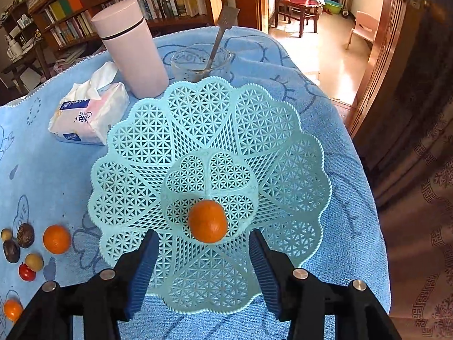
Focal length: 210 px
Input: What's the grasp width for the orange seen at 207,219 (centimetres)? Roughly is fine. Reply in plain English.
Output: The orange seen at 207,219 has a width of 3cm.
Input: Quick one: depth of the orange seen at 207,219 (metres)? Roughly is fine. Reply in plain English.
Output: The orange seen at 207,219 is at a depth of 0.17m.
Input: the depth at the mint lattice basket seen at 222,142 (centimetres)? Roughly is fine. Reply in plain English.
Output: From the lens, the mint lattice basket seen at 222,142 is about 24cm away.
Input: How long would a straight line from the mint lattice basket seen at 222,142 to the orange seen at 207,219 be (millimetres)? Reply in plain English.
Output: The orange seen at 207,219 lies at a distance from the mint lattice basket seen at 222,142 of about 102mm.
